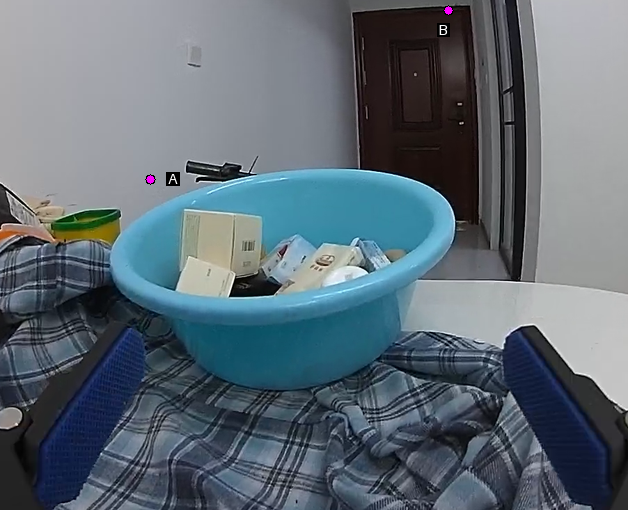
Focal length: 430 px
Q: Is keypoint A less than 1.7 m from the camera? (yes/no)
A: Yes
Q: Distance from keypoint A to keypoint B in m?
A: Estimated: 3.60 m.
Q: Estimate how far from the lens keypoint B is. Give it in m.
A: 3.54 m or so.
